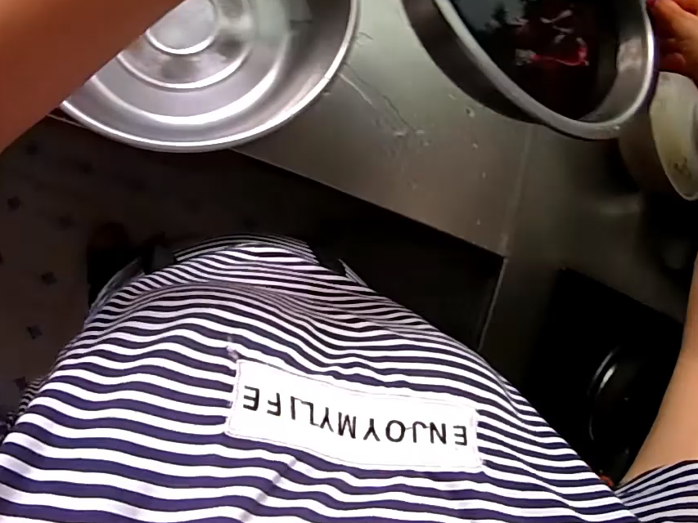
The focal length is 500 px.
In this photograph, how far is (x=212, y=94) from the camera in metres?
0.442

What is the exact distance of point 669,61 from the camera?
1.089ft

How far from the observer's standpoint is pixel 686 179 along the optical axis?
612mm

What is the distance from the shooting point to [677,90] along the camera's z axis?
597 millimetres

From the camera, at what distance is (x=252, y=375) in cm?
21.2

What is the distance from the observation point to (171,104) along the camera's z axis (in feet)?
1.404

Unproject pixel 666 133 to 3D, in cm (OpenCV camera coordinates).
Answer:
(45.6, -16.6, 58.9)

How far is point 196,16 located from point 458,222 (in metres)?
0.369

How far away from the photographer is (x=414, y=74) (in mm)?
549

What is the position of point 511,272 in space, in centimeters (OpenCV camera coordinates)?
(20.9, 1.5, 62.1)

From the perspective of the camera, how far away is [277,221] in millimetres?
1283

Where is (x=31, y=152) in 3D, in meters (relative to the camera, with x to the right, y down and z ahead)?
(-0.819, -0.284, 1.096)

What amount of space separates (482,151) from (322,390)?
0.442m

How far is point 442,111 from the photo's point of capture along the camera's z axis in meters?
0.564
